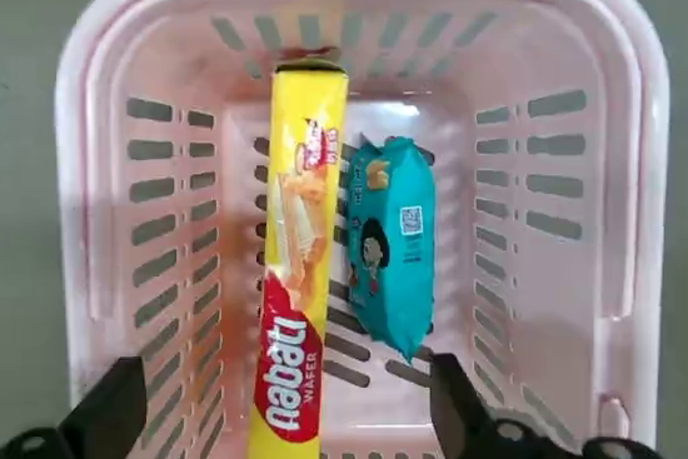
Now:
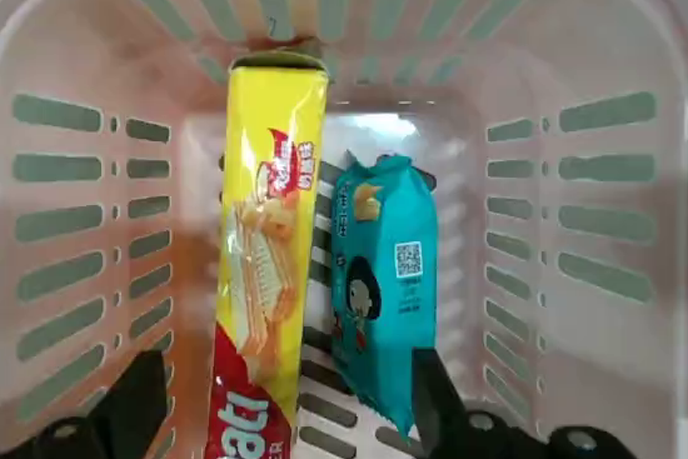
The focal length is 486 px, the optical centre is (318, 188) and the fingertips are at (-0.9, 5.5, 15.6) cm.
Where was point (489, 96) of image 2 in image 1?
[476, 88]
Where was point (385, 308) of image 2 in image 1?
[393, 259]
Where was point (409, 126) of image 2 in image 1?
[412, 112]
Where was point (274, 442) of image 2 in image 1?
[310, 352]
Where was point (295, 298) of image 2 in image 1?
[325, 246]
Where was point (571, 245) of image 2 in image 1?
[534, 204]
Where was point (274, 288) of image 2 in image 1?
[309, 238]
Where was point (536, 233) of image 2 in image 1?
[511, 196]
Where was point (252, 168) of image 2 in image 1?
[291, 147]
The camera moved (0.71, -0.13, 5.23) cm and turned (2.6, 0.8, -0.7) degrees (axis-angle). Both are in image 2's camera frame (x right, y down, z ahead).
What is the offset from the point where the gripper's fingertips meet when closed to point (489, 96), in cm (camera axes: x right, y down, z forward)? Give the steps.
Same point in image 1: (476, 88)
Lens distortion: small
Without the rotation = (476, 88) rotated by (-2.6, -0.8, 0.7) degrees = (468, 113)
Disparity in x = 468 − 489 = -21 px
Pixels from centre = 468 − 318 = 150 px
Depth = (focal length × move right − pixels from centre × move ahead) ÷ disparity = (486 × 0.71 − 150 × 5.23) ÷ (-21) = (345.06 − 784.5) ÷ (-21) = -439.44 ÷ (-21) = 20.9 cm
Right of the camera = (x − centre x) × depth ÷ focal length = (489 − 318) × 20.9 ÷ 486 = 7.4 cm
Down from the camera = (y − centre y) × depth ÷ focal length = (96 − 188) × 20.9 ÷ 486 = -4.0 cm
From the fingertips = (right, down, depth) − fingertips = (7.4, -4.0, 20.9) − (-0.9, 5.5, 15.6) = (8.3, -9.5, 5.3) cm
Between the fingers? no
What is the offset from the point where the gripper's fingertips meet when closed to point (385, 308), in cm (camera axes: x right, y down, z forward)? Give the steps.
Same point in image 1: (393, 259)
Lens distortion: small
Without the rotation = (393, 259) rotated by (-2.6, -0.8, 0.7) degrees = (386, 282)
Disparity in y = 282 − 308 = -26 px
Pixels from centre = 282 − 188 = 94 px
Depth = (focal length × move down − pixels from centre × move ahead) ÷ disparity = (486 × (-0.13) − 94 × 5.23) ÷ (-26) = (-63.18 − 491.62) ÷ (-26) = -554.8 ÷ (-26) = 21.3 cm
Right of the camera = (x − centre x) × depth ÷ focal length = (385 − 318) × 21.3 ÷ 486 = 2.9 cm
Down from the camera = (y − centre y) × depth ÷ focal length = (308 − 188) × 21.3 ÷ 486 = 5.3 cm
From the fingertips = (right, down, depth) − fingertips = (2.9, 5.3, 21.3) − (-0.9, 5.5, 15.6) = (3.8, -0.2, 5.7) cm
Between the fingers? no
